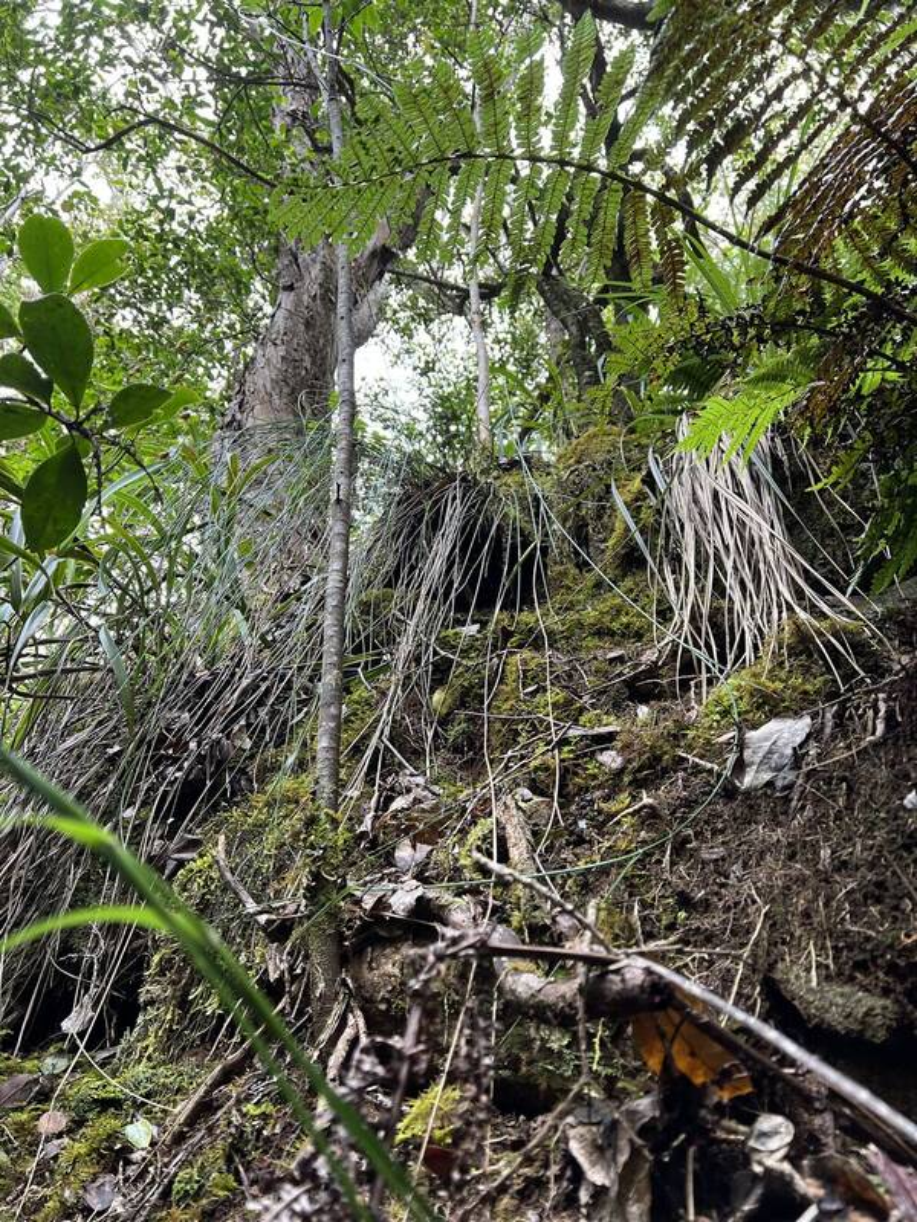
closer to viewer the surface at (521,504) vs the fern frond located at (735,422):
the fern frond located at (735,422)
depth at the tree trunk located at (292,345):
12 feet
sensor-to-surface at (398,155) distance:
4 feet
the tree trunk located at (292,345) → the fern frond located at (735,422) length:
9 feet
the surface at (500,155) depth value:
4 feet
